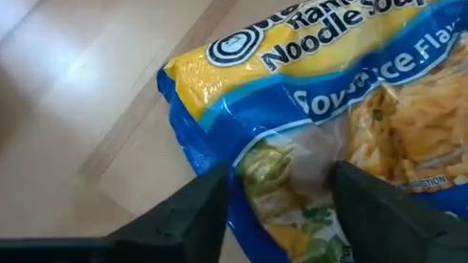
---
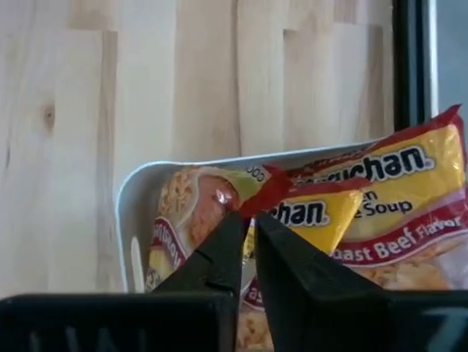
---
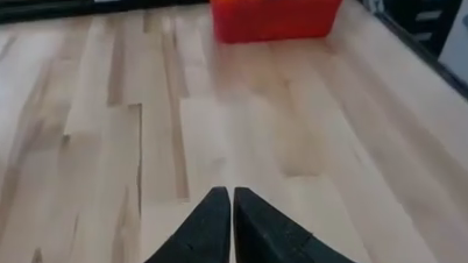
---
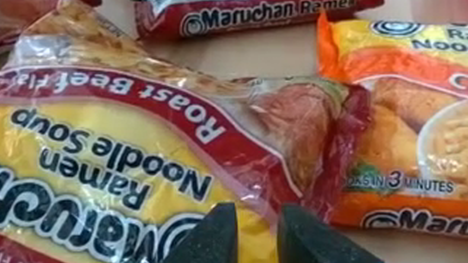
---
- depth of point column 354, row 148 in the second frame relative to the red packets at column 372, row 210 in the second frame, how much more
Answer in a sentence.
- Along the viewing axis, point column 354, row 148 in the second frame lies beyond the red packets at column 372, row 210 in the second frame by 1.1 inches.
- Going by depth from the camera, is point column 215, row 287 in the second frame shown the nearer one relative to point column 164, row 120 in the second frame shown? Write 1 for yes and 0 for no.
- 1
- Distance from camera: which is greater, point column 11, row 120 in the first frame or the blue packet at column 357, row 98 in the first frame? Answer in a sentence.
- Depth comparison of point column 11, row 120 in the first frame and the blue packet at column 357, row 98 in the first frame: the farther is point column 11, row 120 in the first frame.
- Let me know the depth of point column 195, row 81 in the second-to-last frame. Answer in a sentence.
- From the lens, point column 195, row 81 in the second-to-last frame is about 18.8 inches away.
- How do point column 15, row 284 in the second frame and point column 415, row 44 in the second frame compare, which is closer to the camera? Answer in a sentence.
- Of point column 415, row 44 in the second frame and point column 15, row 284 in the second frame, the one nearer the lens is point column 15, row 284 in the second frame.
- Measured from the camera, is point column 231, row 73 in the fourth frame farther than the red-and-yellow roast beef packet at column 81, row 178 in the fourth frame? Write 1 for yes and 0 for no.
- 1
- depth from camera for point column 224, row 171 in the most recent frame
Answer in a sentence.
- The range from the camera to point column 224, row 171 in the most recent frame is 5.5 inches.
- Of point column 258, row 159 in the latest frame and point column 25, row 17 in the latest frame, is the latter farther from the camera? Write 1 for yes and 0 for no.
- 1
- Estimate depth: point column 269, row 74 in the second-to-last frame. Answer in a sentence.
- Point column 269, row 74 in the second-to-last frame has a depth from the camera of 19.2 inches.
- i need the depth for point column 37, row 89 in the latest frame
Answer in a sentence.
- The distance from the camera to point column 37, row 89 in the latest frame comes out to 6.1 inches.
